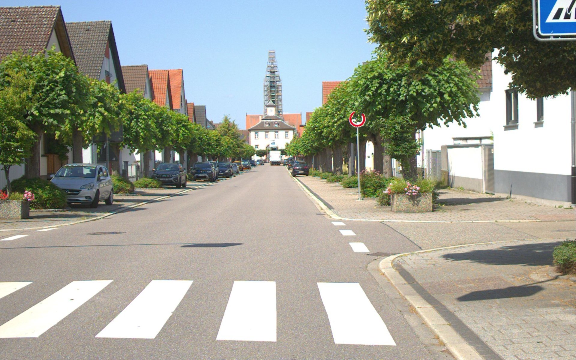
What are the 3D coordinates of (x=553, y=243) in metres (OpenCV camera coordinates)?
(4.50, 1.12, 17.31)

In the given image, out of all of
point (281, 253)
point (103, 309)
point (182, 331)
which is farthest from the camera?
point (281, 253)

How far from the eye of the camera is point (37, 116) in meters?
32.0

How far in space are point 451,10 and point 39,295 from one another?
18.9 feet

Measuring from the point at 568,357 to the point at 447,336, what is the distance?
1.38 metres

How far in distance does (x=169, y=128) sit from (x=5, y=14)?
1324cm

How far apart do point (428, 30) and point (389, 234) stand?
8.12m

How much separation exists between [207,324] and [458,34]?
5.07m

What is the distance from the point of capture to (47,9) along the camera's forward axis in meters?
49.3

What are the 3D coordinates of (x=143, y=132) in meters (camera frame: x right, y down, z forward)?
(-6.61, -2.00, 47.55)

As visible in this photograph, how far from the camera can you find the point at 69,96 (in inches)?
1223

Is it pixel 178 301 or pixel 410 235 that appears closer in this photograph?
pixel 178 301

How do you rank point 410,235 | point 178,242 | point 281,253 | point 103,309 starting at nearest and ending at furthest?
point 103,309 → point 281,253 → point 178,242 → point 410,235

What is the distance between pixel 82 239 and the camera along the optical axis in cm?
1966

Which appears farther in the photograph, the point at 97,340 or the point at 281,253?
the point at 281,253

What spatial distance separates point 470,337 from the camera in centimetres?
894

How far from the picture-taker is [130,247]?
1785cm

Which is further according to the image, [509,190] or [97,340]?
[509,190]

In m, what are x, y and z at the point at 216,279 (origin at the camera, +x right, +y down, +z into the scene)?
(-0.89, 1.30, 13.01)

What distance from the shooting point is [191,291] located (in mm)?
11906

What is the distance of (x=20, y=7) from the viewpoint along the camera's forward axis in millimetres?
49283

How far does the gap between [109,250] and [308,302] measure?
22.4 ft

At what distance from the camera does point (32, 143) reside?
1100 inches
